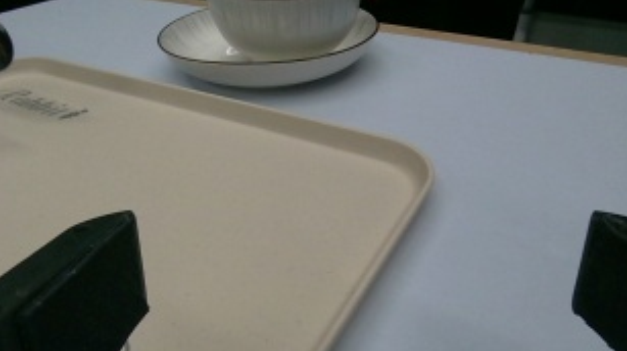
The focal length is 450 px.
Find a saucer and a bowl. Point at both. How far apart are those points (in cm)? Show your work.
Saucer: at (190, 39), depth ≈ 38.5 cm
Bowl: at (284, 7), depth ≈ 28.4 cm
Offset across the image ≈ 9.1 cm
Depth offset = 38.5 − 28.4 = 10.1 cm
Total distance = √(offset across the image² + depth offset²) = √(9.1² + 10.1²) = 13.6 cm
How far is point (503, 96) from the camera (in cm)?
31.4
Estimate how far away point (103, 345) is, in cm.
7.4
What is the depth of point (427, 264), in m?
0.19
